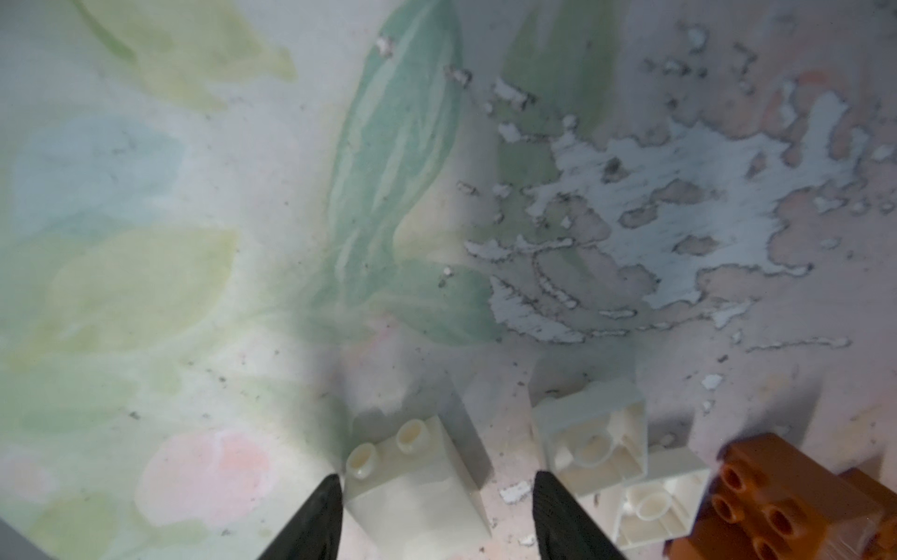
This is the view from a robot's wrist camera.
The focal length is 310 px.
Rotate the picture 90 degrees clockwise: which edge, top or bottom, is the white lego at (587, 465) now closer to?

bottom

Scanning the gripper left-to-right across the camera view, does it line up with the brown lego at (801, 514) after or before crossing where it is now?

after

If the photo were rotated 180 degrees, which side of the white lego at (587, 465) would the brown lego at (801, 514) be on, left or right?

left

